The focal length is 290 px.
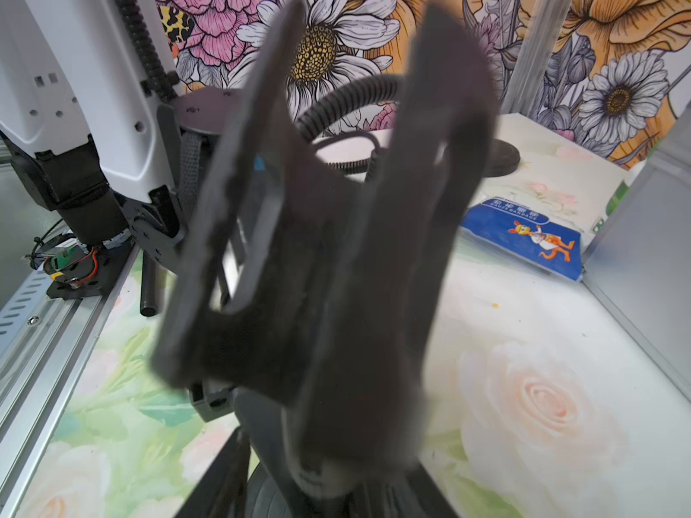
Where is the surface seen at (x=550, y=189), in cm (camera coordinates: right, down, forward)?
(28.4, -9.0, 44.7)

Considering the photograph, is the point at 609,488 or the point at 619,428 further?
the point at 619,428

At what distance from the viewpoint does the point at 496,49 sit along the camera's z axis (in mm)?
623

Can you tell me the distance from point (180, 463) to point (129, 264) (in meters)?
0.245

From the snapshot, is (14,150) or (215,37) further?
(215,37)

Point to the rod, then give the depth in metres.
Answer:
(149, 291), 0.284 metres

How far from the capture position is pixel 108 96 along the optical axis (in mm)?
153

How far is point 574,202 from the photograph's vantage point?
0.421m

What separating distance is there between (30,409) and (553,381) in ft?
1.404

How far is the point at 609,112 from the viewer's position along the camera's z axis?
532mm

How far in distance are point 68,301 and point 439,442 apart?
15.45 inches

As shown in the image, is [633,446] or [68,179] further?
[68,179]

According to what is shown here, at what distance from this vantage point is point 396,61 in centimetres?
59.3

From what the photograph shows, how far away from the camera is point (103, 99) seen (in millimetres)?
155

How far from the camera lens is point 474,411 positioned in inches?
8.90

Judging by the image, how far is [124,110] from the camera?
0.518 ft

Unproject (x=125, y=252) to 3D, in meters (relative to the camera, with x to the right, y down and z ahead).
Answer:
(-0.281, -0.008, 0.340)

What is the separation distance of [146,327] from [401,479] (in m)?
0.292
